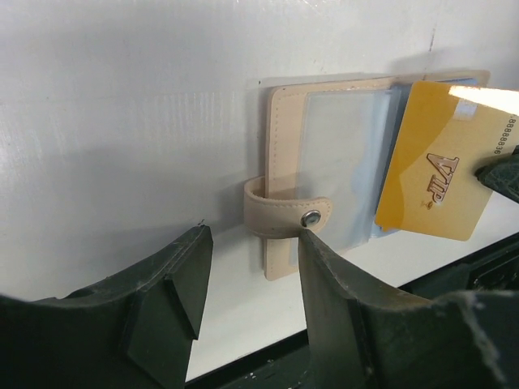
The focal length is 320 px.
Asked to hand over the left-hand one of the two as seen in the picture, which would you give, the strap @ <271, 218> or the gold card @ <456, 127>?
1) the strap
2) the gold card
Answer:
1) the strap
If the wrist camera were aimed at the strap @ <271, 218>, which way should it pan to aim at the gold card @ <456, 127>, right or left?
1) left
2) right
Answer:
2) right
